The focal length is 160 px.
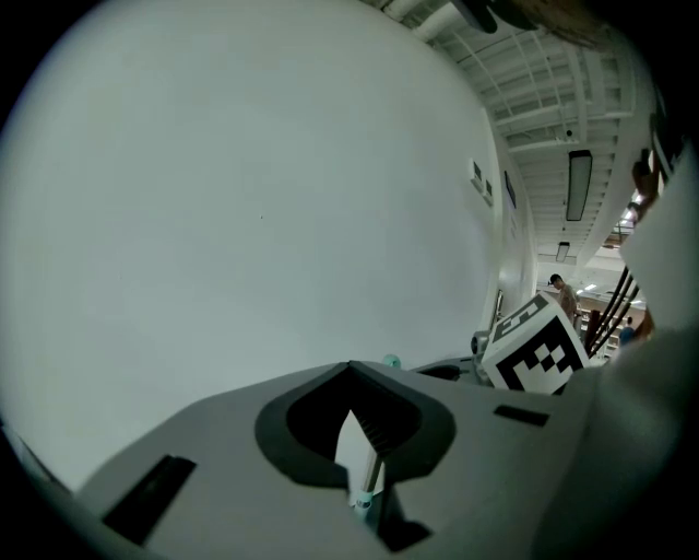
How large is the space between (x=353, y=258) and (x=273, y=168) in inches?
5.80

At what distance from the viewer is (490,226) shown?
0.500 meters

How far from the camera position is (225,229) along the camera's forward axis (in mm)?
140

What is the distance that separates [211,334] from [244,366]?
0.054m

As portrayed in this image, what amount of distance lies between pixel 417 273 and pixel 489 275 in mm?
481

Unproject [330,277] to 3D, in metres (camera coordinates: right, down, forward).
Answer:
(-0.025, -0.004, 0.207)

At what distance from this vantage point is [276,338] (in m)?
0.179

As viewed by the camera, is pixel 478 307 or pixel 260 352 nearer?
pixel 260 352

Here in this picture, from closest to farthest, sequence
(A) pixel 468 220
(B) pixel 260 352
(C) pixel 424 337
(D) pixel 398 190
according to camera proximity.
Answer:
1. (B) pixel 260 352
2. (D) pixel 398 190
3. (C) pixel 424 337
4. (A) pixel 468 220

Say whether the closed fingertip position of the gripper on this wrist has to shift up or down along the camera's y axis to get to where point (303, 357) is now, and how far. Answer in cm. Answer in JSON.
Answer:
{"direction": "down", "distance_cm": 4.6}

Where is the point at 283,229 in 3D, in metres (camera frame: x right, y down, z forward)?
(-0.074, -0.057, 0.171)

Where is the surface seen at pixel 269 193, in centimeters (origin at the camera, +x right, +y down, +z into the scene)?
(-8.9, -9.5, 15.8)

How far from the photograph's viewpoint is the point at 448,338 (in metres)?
0.394

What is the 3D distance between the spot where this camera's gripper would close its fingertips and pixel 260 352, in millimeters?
131

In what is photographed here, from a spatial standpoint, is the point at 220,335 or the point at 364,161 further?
the point at 364,161

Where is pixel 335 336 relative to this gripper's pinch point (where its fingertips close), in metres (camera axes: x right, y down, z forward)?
(-0.028, 0.024, 0.109)

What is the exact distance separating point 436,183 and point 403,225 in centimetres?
15.6

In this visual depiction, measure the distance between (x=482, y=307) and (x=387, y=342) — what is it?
50.1cm

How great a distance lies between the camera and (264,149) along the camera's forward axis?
146 millimetres

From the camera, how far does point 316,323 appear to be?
0.665 feet

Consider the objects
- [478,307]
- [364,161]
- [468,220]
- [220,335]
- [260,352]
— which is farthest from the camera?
[478,307]

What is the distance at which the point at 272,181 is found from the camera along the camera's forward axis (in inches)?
6.19

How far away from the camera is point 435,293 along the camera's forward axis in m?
0.330

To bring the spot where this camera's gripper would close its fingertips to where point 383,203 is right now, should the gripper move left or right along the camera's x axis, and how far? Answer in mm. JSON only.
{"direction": "right", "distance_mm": 43}

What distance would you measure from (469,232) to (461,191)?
0.374 ft

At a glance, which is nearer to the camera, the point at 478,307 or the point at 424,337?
the point at 424,337

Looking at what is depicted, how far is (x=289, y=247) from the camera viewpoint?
0.178m
